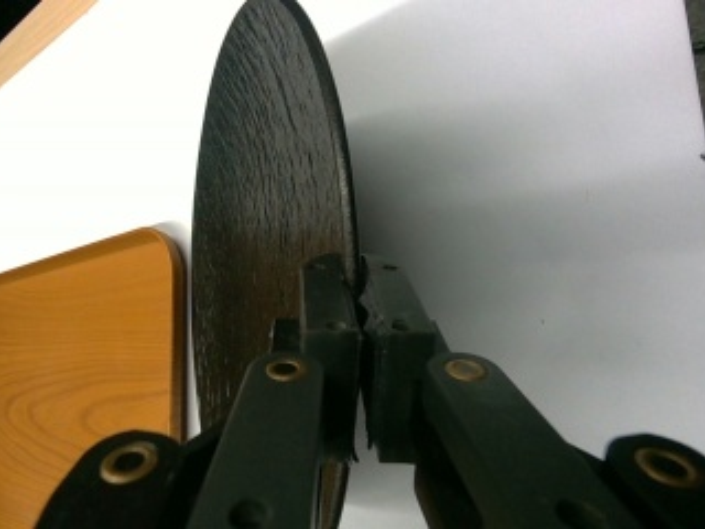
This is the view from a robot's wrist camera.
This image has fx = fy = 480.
(1) how far the surface at 472,477 from the surface at 600,93
[m] Leave out the unit.
Solution: 0.159
(2) How far away from the viewer does the surface at 144,272 sit, in m? Leave out the unit.
Solution: 0.298
(3) In this picture, how far from the camera is the surface at 600,93, in m? Leave out the unit.
Solution: 0.173
